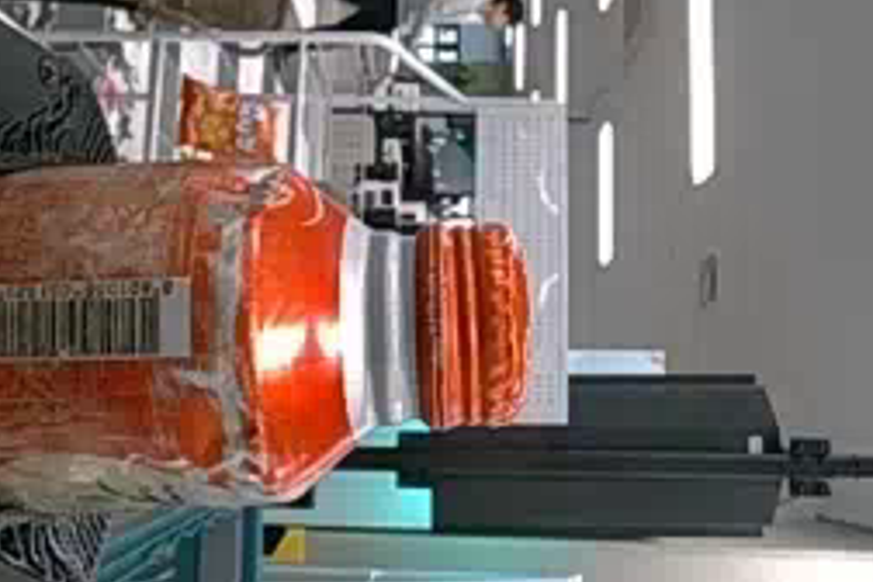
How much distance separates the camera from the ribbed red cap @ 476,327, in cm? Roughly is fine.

14

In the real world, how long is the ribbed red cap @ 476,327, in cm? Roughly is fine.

4

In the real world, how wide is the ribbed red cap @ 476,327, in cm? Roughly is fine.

2

